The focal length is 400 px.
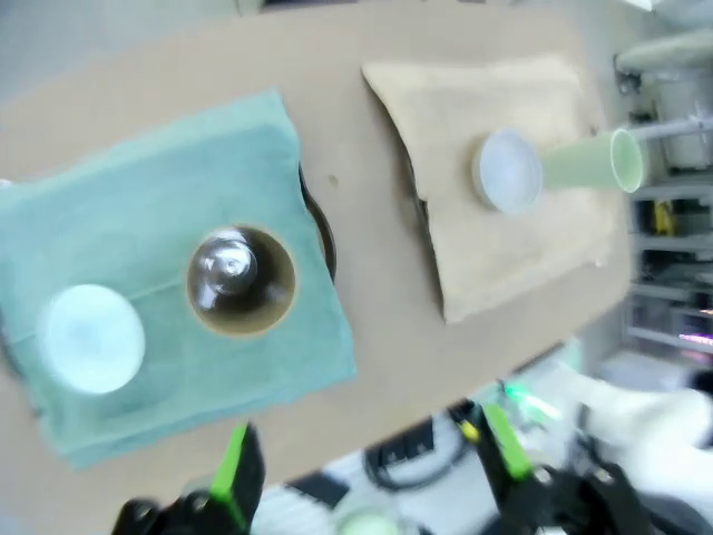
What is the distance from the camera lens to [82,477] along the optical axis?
1.276 ft

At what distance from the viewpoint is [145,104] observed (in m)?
0.378

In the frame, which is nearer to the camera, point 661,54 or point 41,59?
point 41,59

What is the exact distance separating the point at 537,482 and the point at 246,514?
0.260 feet

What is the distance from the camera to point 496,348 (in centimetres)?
65.8

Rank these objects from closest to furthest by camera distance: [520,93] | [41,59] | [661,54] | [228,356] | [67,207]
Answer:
[67,207] → [228,356] → [520,93] → [41,59] → [661,54]

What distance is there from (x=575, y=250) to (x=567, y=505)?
0.660m

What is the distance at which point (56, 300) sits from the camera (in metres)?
0.339

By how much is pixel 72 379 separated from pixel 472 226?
1.743 feet

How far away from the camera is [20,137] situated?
12.58 inches

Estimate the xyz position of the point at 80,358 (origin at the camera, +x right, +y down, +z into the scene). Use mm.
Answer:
(-279, 85, 346)

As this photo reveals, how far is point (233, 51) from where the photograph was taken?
0.412m

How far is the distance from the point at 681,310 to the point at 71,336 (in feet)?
9.152

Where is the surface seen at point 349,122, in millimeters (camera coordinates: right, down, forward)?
(-3, -195, 488)

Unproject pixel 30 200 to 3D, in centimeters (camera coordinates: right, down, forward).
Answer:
(-33.9, -8.0, 32.7)

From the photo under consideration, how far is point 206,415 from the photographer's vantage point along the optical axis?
450 mm

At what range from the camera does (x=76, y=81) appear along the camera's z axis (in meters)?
0.340

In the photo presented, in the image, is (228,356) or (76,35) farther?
(76,35)

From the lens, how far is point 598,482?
8.2 centimetres

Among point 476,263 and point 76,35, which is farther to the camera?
point 76,35

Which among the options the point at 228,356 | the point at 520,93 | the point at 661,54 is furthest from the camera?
the point at 661,54

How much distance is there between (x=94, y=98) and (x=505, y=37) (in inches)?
25.09

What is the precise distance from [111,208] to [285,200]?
0.194 m
